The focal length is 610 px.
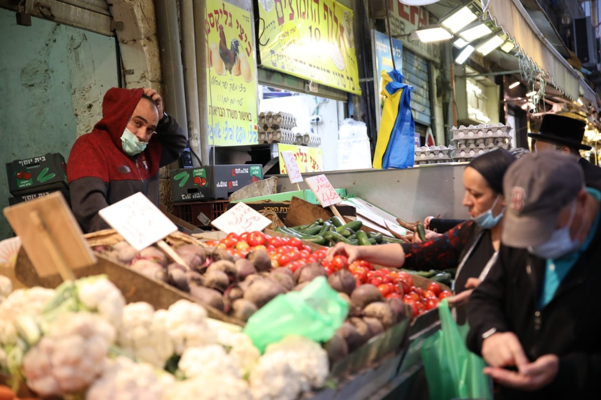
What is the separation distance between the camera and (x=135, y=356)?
1.62 m

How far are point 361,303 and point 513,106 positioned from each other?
20.5 meters

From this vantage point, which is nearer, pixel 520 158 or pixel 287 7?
pixel 520 158

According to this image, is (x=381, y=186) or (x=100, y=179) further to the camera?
(x=381, y=186)

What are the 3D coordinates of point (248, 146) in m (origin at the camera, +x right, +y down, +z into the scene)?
(-0.64, -0.66, 7.44)

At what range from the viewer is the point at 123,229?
2471mm

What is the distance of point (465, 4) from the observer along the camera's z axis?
8.43m

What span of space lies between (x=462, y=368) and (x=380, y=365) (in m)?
0.43

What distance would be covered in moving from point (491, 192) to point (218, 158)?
4875 millimetres

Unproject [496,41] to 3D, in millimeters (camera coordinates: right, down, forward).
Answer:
(3883, -3144, 12008)

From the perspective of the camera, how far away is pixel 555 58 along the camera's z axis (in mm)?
10344

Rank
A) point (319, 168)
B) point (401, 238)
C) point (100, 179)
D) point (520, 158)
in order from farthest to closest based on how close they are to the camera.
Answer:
point (319, 168) → point (401, 238) → point (100, 179) → point (520, 158)

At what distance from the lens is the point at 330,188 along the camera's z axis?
5.04 metres

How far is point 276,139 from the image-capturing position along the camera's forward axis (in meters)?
7.72

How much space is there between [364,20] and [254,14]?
4.15 metres

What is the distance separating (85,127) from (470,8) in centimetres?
560

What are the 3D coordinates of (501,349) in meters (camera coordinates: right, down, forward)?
(0.60, 0.45, 1.81)

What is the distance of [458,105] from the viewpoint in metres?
15.9

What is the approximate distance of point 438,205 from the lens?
6.25 metres

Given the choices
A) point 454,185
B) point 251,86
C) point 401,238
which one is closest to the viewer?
point 401,238

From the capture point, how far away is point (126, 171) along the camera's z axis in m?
3.97

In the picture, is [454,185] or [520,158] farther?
[454,185]

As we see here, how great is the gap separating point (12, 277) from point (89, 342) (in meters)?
0.94
